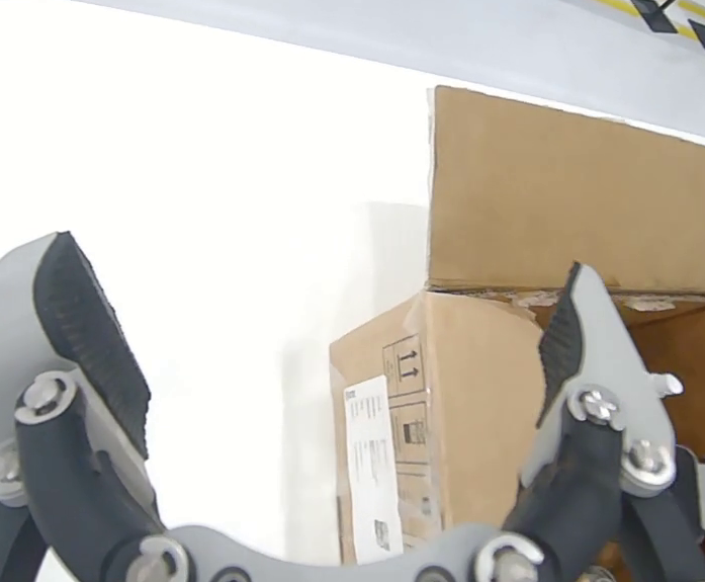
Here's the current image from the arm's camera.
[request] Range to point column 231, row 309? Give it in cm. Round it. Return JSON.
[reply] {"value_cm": 40}
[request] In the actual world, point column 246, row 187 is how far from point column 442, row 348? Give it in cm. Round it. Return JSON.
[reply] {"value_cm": 26}
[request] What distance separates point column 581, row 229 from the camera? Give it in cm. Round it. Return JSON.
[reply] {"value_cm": 32}
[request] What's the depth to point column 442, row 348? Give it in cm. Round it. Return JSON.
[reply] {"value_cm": 25}
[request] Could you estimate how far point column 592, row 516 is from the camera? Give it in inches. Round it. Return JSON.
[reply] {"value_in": 3}
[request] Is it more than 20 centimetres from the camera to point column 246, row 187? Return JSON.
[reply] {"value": true}
